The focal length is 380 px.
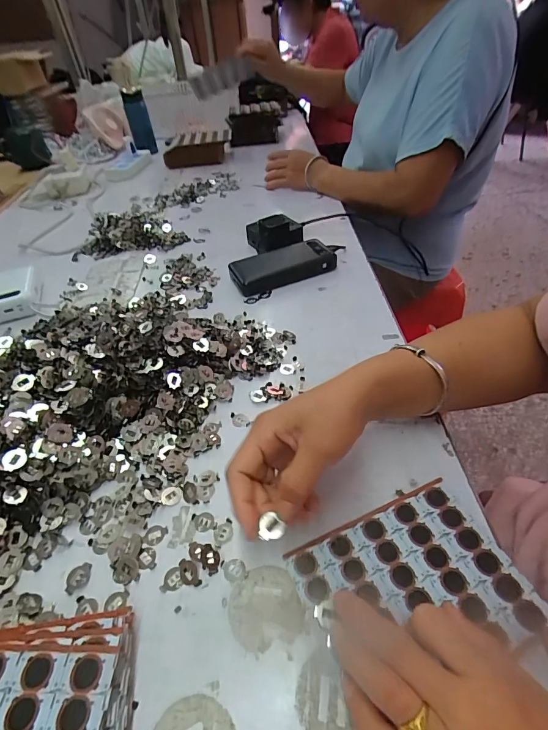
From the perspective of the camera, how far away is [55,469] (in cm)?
34.6

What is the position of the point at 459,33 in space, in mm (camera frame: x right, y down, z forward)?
(285, -509, 576)

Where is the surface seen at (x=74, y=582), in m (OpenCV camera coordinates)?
(-0.154, 0.168, 0.290)

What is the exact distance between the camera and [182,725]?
0.230 m

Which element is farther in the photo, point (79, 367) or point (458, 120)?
point (458, 120)

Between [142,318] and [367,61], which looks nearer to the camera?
[142,318]

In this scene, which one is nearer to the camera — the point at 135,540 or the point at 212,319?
the point at 135,540

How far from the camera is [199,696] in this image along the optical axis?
0.783 ft

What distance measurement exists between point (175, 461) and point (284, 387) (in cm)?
13.8

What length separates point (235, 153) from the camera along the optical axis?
1.137 m

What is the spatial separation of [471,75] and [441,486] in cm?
64.0

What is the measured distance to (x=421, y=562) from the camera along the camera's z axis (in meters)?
0.280

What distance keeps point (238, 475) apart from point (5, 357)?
330 mm

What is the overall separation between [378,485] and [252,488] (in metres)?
0.126

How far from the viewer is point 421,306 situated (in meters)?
0.986

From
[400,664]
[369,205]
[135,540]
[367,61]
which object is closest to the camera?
[400,664]

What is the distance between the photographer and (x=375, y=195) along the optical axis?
711 millimetres

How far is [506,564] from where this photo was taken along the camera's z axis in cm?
27.2

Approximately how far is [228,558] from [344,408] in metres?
0.149

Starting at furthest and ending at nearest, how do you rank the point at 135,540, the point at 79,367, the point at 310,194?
the point at 310,194
the point at 79,367
the point at 135,540

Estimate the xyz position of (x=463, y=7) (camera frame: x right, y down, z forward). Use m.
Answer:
(0.305, -0.575, 0.603)

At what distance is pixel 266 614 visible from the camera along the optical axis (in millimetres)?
265

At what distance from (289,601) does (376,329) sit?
0.323m
